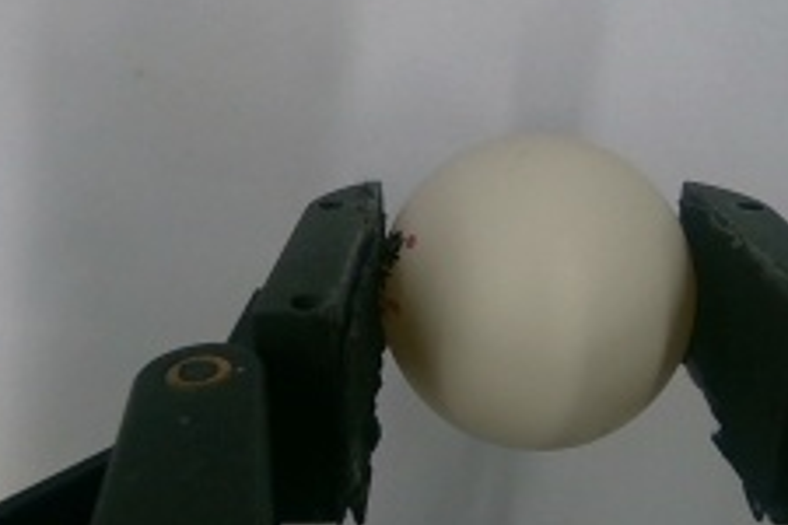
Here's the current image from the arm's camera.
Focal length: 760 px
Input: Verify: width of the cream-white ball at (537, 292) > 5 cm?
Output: no
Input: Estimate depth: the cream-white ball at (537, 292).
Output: About 2.9 in.
